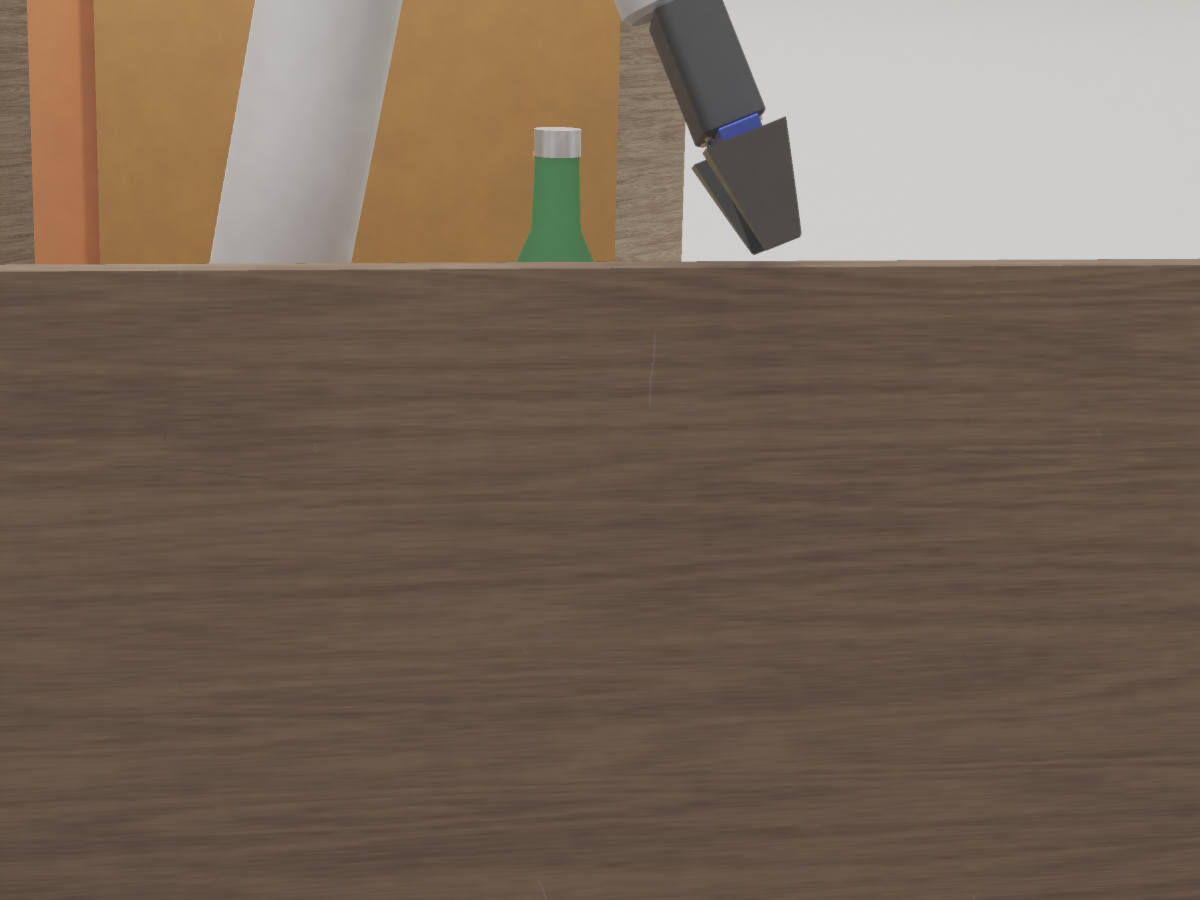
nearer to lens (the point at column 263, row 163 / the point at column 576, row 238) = point at column 263, row 163
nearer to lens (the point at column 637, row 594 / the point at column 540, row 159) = point at column 637, row 594
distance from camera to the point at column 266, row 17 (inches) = 44
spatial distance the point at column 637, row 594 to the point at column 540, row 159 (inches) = 20
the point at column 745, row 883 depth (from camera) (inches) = 42
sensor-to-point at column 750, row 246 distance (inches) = 41
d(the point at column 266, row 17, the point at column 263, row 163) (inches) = 3
